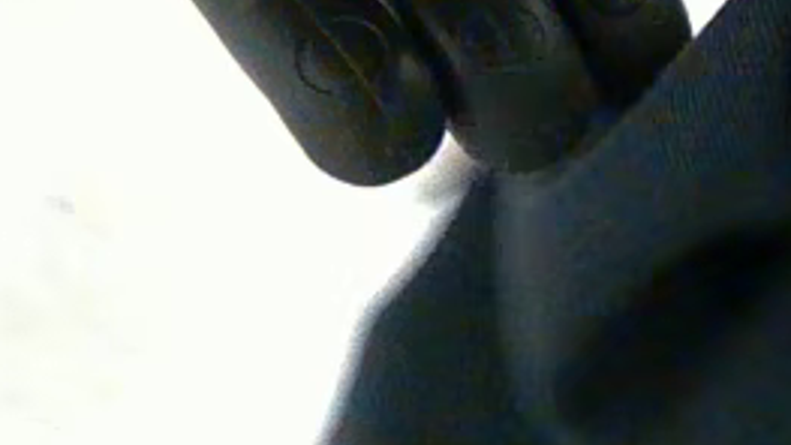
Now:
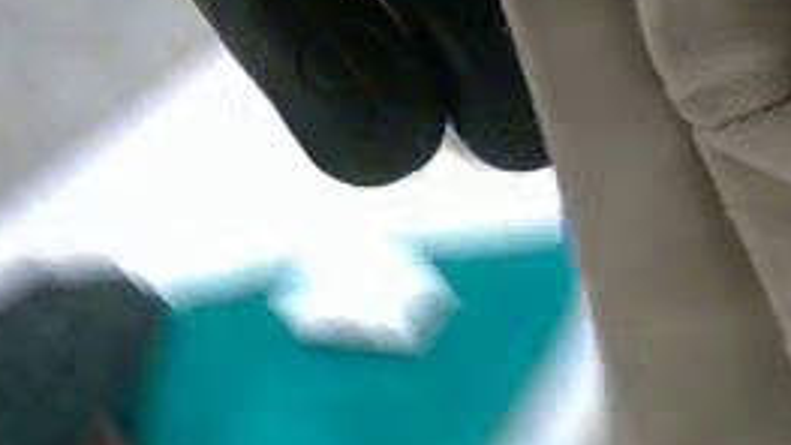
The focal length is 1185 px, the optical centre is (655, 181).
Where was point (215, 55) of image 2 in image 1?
[370, 278]
